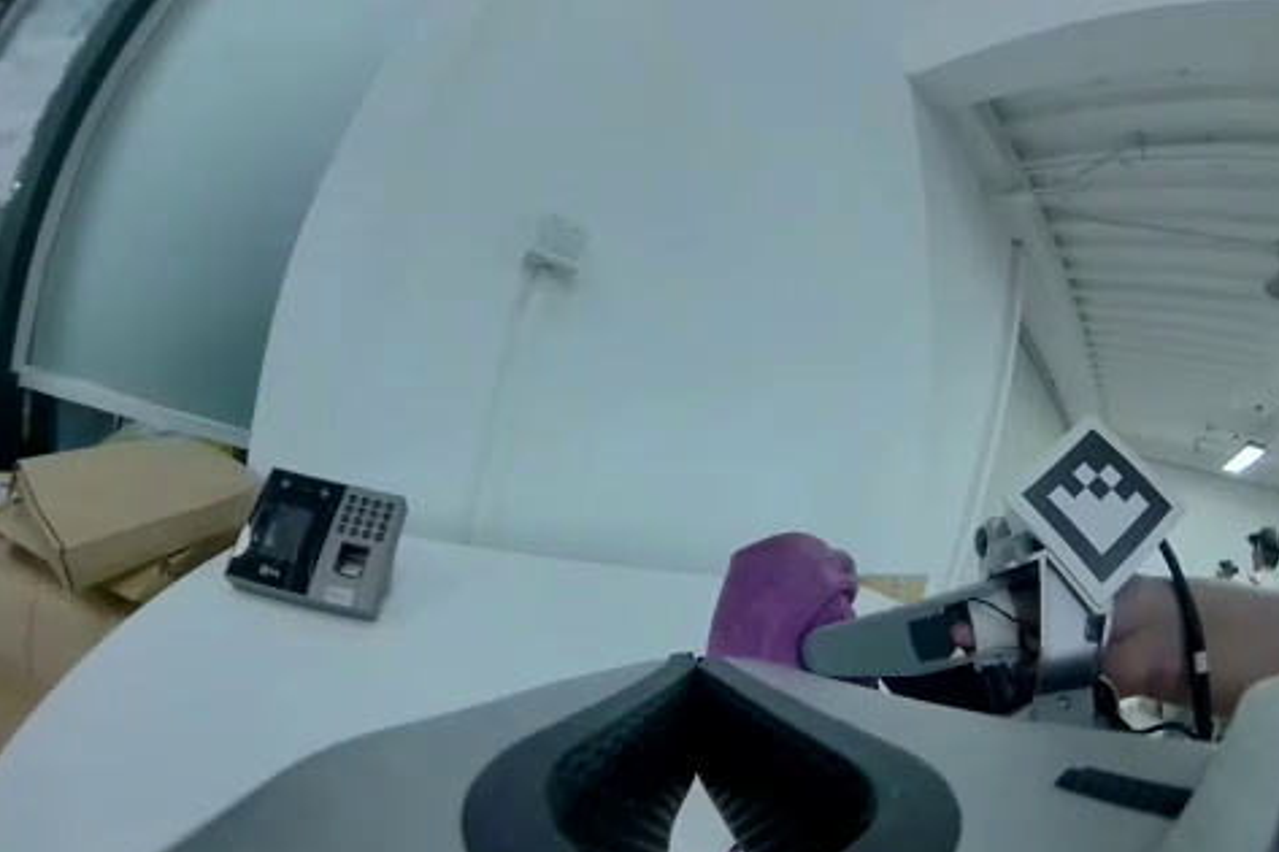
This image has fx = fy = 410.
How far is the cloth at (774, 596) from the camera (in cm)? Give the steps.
Actual size: about 7.4 cm
Opposite edges: (722, 589), (853, 608)
Apparent size = sqrt((853 - 722)^2 + (608 - 589)^2) = 132 px
Depth = focal length * actual size / apparent size = 410 * 7.4 / 132 = 23.0 cm
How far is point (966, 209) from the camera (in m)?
1.328
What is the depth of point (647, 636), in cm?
48.1
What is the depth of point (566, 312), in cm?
64.6
